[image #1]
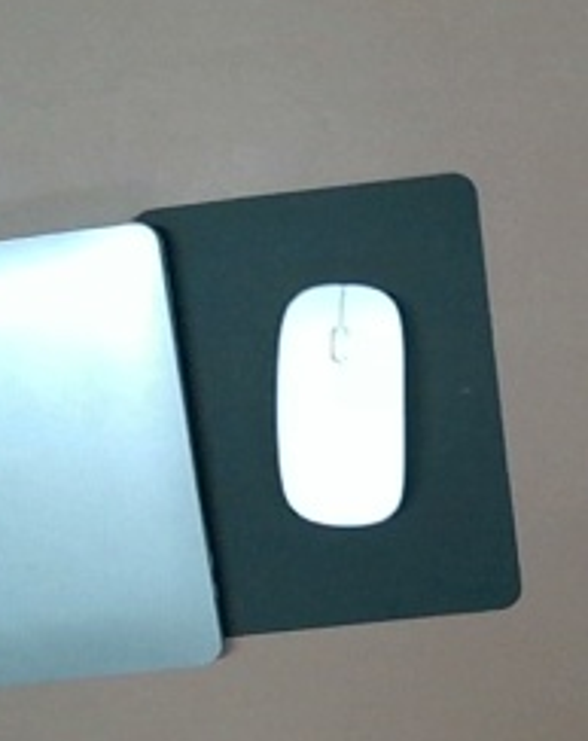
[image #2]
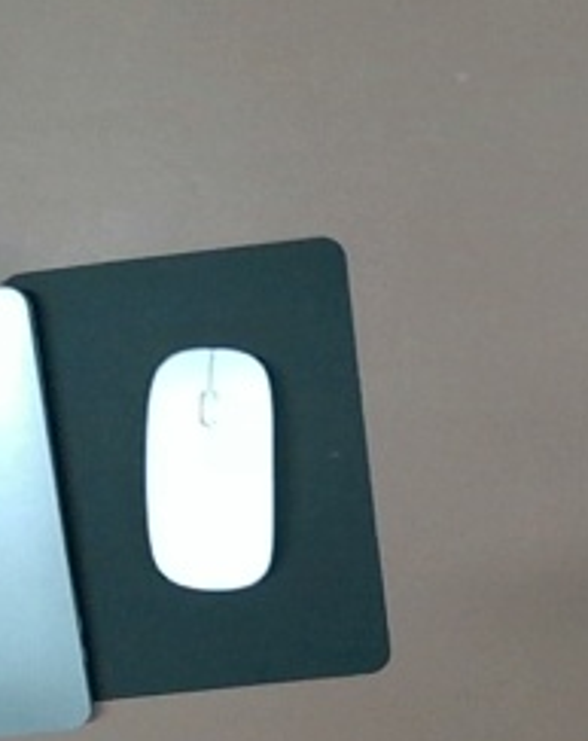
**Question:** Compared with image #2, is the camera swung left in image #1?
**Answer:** Yes.

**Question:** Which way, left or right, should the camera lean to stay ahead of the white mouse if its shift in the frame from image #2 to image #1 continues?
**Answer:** Right.

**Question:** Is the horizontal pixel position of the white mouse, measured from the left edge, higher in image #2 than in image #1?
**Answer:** No.

